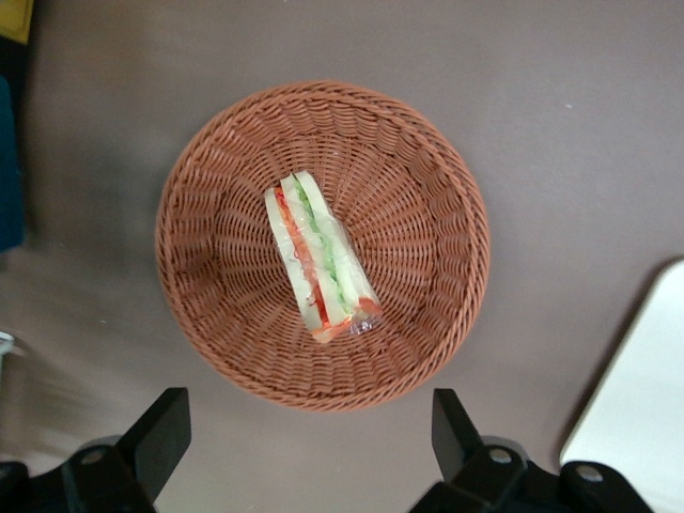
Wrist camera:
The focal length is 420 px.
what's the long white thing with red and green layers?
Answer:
it's a sandwich in clear wrapping.
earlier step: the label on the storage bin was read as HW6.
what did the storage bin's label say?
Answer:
HW6
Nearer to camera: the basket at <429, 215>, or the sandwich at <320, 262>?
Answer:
The sandwich.
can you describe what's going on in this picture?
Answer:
a round brown woven basket sits on a plain grey surface with a wrapped sandwich inside it. two black gripper fingers reach in from the bottom edge. there's a white object with a rounded corner on the right, and some blue and yellow bits at the upper left.
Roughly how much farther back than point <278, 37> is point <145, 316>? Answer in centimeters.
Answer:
Approximately 7.8 centimeters.
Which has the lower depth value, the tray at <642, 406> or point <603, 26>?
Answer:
Point <603, 26>.
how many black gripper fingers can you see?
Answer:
two
